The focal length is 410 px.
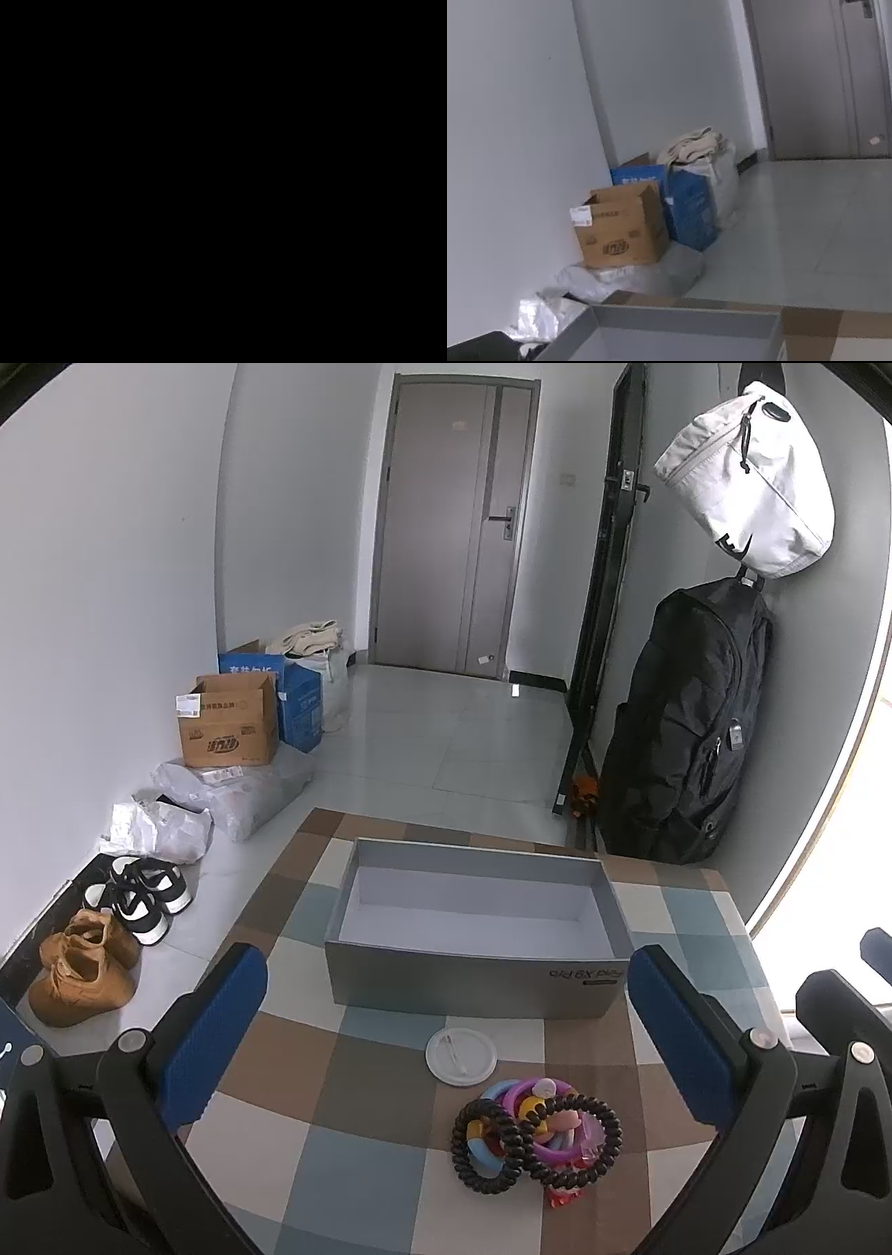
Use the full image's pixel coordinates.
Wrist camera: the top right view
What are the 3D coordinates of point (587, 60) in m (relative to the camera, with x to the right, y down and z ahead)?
(-0.319, -0.461, 1.512)

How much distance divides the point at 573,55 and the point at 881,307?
128.9cm

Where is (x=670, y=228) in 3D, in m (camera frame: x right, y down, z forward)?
(0.006, 0.170, 1.460)

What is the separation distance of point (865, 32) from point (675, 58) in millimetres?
1146

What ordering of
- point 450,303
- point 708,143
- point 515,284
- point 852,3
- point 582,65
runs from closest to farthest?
point 450,303
point 515,284
point 582,65
point 708,143
point 852,3

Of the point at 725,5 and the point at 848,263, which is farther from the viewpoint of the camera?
the point at 725,5

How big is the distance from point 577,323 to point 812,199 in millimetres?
1711

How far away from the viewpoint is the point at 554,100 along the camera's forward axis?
134.6 cm

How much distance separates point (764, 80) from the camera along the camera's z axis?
259.3 cm

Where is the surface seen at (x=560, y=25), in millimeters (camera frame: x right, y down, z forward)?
(-398, -554, 1360)

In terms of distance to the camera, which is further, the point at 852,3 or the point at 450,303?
the point at 852,3

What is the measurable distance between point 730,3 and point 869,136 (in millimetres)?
1222

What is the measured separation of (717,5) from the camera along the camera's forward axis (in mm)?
2349

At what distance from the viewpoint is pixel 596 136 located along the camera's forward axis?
4.932 ft

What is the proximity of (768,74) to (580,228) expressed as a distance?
5.805 ft

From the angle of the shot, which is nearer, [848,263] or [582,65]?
[848,263]

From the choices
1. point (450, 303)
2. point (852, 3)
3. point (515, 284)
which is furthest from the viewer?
point (852, 3)

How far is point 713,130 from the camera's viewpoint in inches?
63.52

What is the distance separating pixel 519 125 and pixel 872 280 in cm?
118.5

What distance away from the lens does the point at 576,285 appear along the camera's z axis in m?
1.273

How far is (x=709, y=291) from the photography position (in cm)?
128.0

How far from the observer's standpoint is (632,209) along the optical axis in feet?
4.094

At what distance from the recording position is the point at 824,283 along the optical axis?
1155mm
